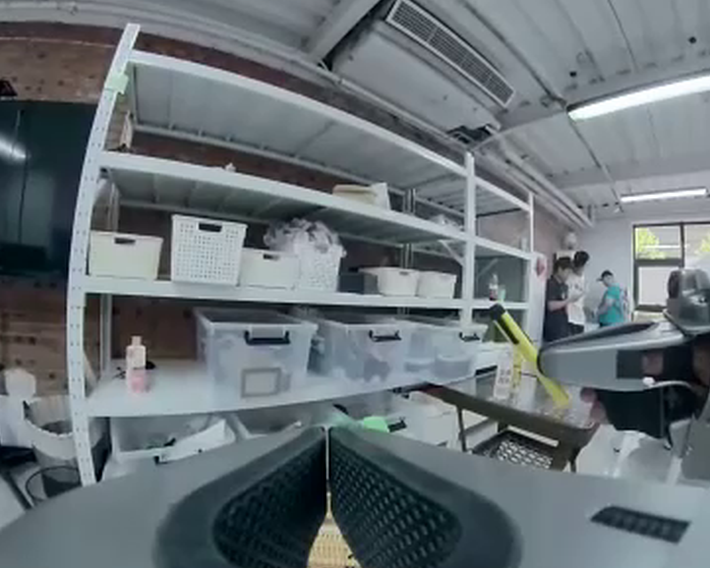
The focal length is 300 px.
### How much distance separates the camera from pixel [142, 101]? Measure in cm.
Around 106.1 centimetres

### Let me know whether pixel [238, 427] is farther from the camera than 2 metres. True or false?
False

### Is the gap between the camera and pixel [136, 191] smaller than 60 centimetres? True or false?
False

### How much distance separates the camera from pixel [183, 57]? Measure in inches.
Around 55.4 inches

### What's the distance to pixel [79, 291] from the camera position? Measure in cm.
Around 72.0 centimetres

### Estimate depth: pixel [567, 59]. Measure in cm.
Around 178.1 centimetres

